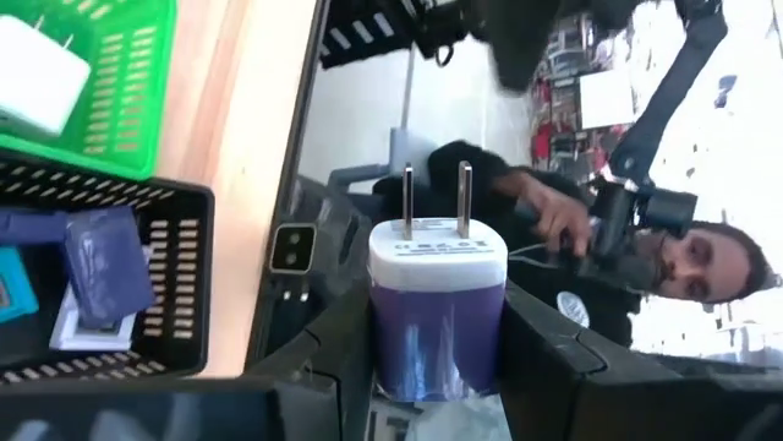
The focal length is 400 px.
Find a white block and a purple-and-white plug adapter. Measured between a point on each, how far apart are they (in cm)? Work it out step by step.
White block: at (37, 79), depth ≈ 19.0 cm
Purple-and-white plug adapter: at (437, 300), depth ≈ 8.0 cm
Difference in the image plane ≈ 20.1 cm
Depth difference = 19.0 - 8.0 = 11.0 cm
Straight-line distance = √(difference in the image plane² + depth difference²) = √(20.1² + 11.0²) = 22.9 cm
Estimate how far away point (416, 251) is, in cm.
8.1
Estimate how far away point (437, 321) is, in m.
0.081
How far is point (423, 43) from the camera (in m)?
0.678
